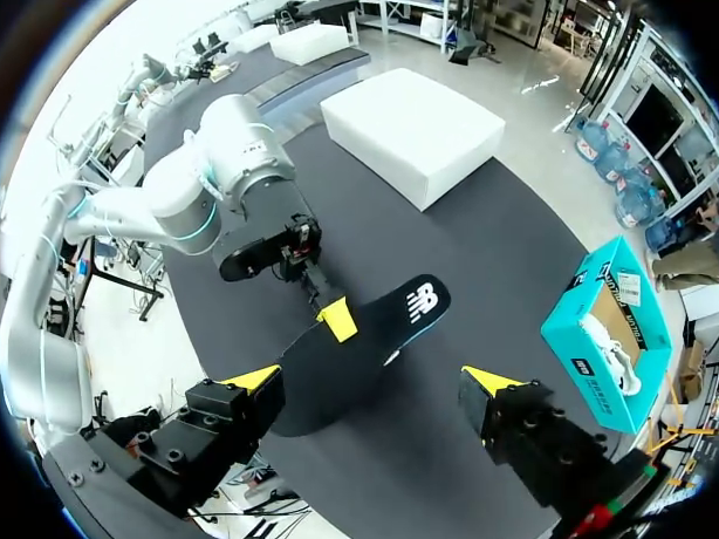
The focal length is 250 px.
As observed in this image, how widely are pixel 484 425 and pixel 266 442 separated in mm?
569

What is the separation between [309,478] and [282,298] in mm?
434

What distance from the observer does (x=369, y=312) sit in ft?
0.83

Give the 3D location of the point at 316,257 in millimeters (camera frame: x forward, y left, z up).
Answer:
(242, 42, 12)

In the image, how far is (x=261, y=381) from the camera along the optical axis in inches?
3.30

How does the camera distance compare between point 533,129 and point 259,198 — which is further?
point 533,129

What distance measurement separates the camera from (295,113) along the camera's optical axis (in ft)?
2.47

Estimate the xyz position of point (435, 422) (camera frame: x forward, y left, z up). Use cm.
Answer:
(41.5, -15.1, -31.1)

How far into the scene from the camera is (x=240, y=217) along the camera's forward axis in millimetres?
632

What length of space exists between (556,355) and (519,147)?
5.936 feet

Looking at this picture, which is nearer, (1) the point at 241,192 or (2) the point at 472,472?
(1) the point at 241,192

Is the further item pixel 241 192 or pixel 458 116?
pixel 458 116

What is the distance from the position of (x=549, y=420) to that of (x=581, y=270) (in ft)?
2.06

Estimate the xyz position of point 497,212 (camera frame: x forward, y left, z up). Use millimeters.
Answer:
(531, -338, 145)

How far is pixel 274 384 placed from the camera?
9.3 cm

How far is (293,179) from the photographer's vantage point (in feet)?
0.94

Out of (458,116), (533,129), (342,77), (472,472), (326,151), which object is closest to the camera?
(472,472)

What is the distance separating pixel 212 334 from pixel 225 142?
48.9cm

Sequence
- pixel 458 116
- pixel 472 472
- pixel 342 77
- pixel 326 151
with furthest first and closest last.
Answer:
pixel 342 77
pixel 326 151
pixel 458 116
pixel 472 472

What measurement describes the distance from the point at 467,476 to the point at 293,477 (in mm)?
400

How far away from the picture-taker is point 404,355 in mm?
468

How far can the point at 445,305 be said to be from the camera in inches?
11.13

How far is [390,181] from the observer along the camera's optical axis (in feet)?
1.87
